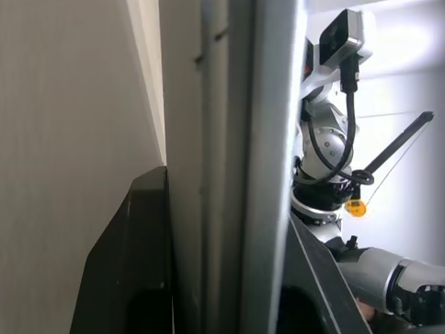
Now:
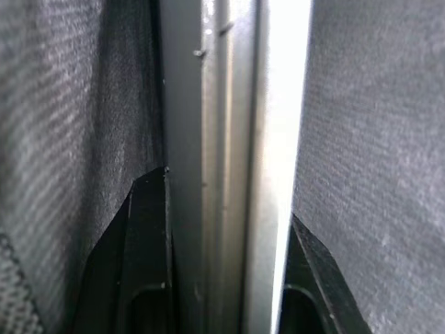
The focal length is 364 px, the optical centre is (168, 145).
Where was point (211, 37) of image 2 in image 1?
moved
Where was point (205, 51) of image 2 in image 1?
moved
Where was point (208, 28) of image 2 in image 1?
moved
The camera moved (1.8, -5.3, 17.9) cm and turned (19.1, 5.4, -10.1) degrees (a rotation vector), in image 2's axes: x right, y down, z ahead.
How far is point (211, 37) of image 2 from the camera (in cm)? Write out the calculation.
Same point in image 1: it moved, so can't triangulate
Estimated depth ≈ 5.6 cm
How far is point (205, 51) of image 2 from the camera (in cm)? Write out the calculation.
Same point in image 1: it moved, so can't triangulate
Estimated depth ≈ 5.6 cm
